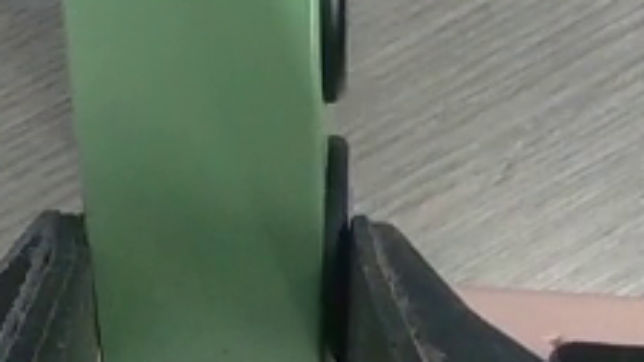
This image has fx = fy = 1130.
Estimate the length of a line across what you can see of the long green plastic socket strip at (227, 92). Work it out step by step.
Actual size ≈ 2.6 cm
Edges: (72, 96), (317, 91)
Apparent size = sqrt((317 - 72)^2 + (96 - 91)^2) = 245 px
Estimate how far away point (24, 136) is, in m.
0.221
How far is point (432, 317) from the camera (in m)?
0.105
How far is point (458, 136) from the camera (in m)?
0.256
